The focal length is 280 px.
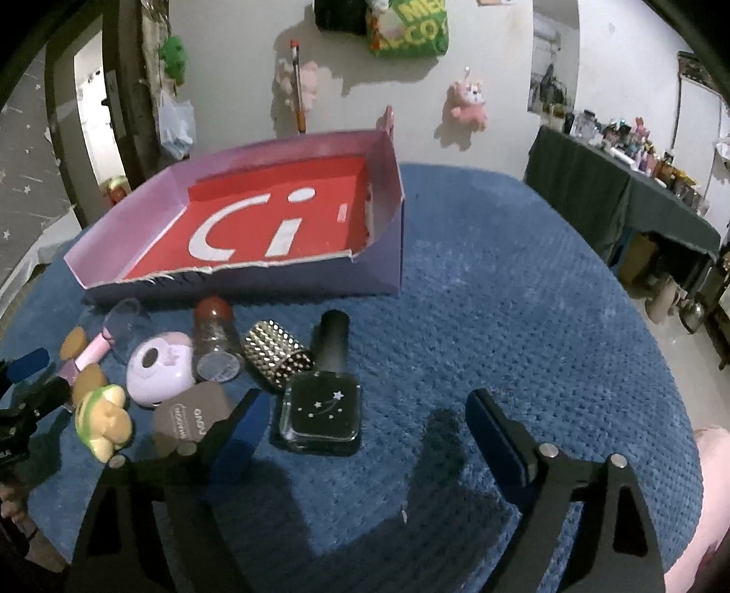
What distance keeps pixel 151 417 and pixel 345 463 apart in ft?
0.39

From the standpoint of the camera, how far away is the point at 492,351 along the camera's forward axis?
0.492 ft

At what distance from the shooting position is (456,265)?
20.4 cm

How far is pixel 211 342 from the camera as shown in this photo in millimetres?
131

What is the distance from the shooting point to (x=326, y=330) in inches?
5.68

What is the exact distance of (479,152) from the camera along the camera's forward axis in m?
1.13

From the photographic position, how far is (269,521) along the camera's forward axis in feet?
0.30

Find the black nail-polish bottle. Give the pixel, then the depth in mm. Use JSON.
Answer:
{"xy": [322, 411], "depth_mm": 111}

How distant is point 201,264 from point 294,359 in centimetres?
16.1

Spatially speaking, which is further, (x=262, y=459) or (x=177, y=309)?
(x=177, y=309)

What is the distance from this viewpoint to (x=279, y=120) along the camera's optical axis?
1.04 metres

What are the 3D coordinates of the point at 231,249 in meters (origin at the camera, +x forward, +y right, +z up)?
(0.232, -0.124, 0.062)

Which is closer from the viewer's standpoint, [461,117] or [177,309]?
[177,309]

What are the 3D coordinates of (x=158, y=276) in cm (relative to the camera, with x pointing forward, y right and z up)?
(14.9, -13.9, 2.7)

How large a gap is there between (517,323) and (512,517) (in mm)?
118

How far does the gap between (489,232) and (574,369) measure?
155 mm

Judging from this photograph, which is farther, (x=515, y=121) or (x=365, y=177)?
(x=515, y=121)

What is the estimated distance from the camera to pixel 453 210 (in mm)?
269
